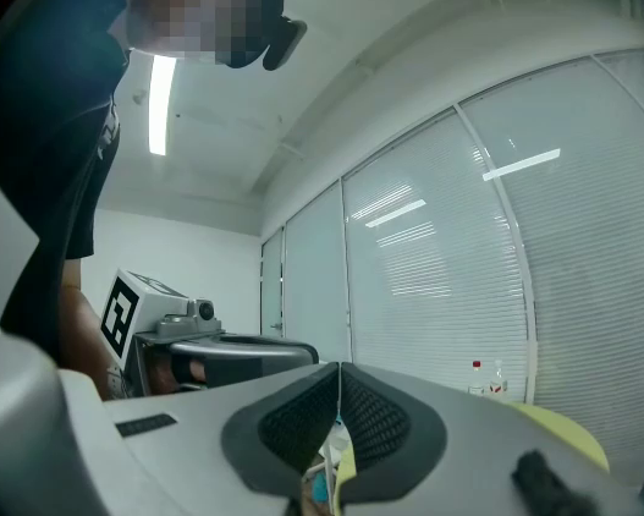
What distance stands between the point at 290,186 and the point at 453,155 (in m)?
2.149

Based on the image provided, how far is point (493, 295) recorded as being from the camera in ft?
2.091

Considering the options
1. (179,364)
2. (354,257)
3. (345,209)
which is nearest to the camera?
(179,364)

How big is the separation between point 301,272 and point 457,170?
5.426ft

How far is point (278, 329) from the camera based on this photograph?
7.397ft

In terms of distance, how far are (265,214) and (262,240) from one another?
0.475 m

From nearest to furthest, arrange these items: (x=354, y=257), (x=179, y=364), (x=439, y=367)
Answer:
(x=179, y=364), (x=439, y=367), (x=354, y=257)

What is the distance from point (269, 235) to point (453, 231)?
101.88 inches

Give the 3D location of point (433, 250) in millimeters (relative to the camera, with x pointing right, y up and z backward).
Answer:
(620, 52, -926)

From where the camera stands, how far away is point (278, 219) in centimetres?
273.2

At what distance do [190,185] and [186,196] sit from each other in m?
0.219

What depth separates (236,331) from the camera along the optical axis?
2.647 meters

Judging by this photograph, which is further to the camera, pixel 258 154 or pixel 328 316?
pixel 258 154

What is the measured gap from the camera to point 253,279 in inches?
119.18

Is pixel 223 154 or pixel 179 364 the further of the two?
pixel 223 154

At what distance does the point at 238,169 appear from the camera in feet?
9.344

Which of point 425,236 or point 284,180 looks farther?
point 284,180

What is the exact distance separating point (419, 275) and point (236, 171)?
3204mm

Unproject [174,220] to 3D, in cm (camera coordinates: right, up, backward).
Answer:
(-234.2, 61.8, -252.5)

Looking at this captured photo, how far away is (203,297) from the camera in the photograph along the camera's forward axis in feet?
8.305

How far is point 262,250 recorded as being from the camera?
319.9 cm

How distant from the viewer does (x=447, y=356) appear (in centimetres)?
75.0

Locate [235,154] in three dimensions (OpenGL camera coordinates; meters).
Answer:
(-1.349, 1.597, -2.567)
